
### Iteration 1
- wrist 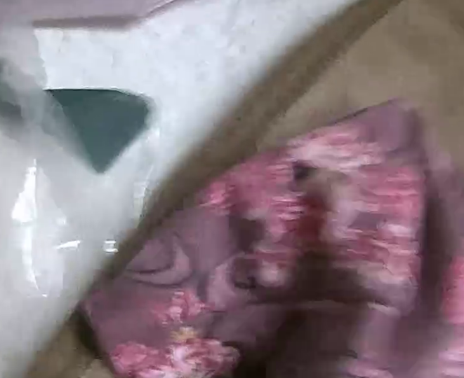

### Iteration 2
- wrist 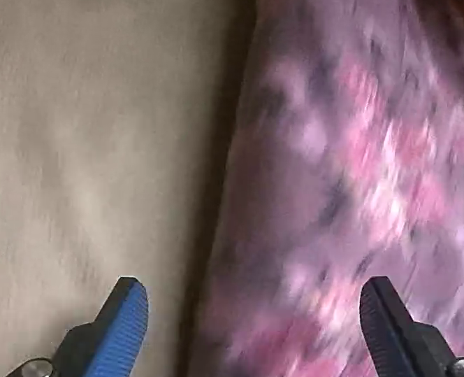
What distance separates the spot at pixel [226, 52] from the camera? 19.4 cm
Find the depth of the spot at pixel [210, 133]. 18.3 cm
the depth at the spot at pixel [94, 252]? 14.7 cm
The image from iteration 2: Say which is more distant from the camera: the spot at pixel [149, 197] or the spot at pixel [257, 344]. the spot at pixel [149, 197]
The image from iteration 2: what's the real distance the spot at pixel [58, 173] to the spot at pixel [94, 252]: 3.1 cm
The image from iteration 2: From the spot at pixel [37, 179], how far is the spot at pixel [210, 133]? 7.6 cm
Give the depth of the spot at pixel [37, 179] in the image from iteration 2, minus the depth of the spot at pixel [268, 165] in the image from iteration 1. 2.5 cm
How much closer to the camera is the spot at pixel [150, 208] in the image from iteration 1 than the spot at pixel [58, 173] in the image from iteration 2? 2.9 cm
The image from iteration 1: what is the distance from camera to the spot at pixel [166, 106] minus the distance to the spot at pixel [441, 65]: -2.1 cm
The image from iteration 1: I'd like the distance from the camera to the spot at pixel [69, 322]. 10.2 cm
